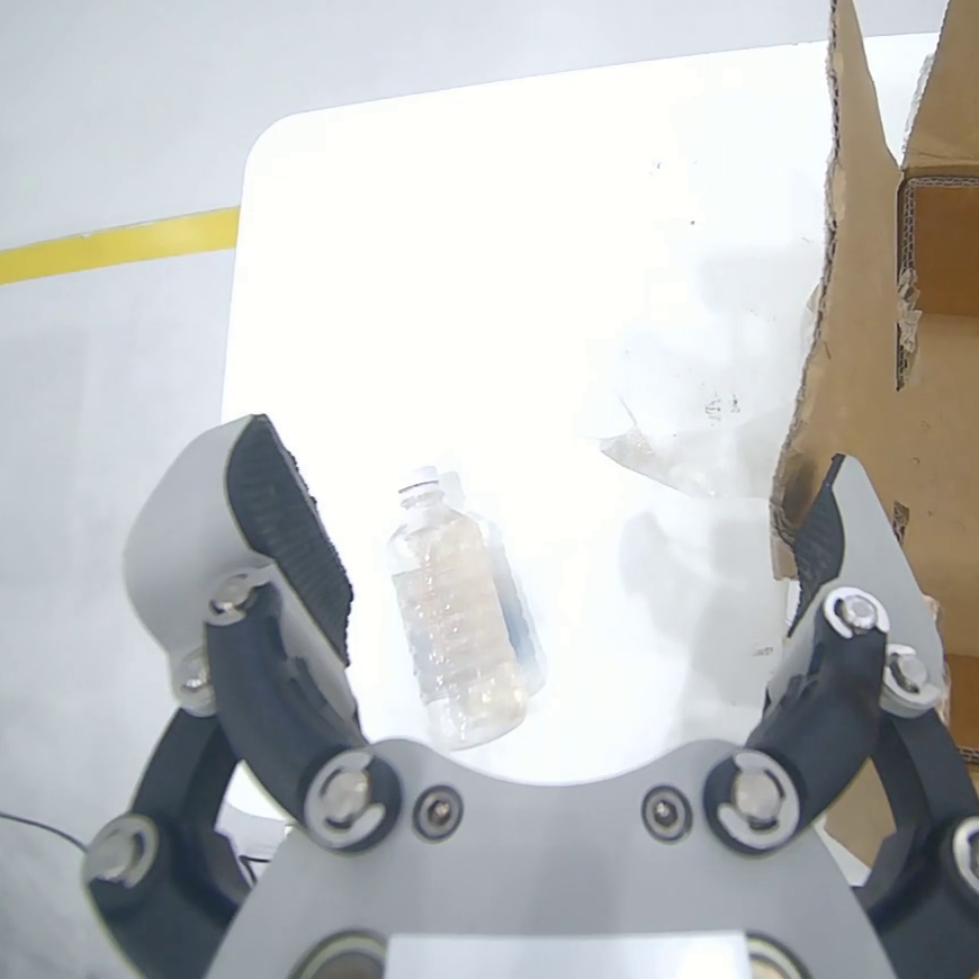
- What width must the gripper clear to close on the bottle at (470, 682)? (Unit: cm) Tell me briefly.
- The real-world width of the bottle at (470, 682) is close to 6.3 cm.
- How long is the bottle at (470, 682) from one end to the other? (Unit: cm) Tell me briefly.
- Physically, the bottle at (470, 682) is about 18.7 cm in length.
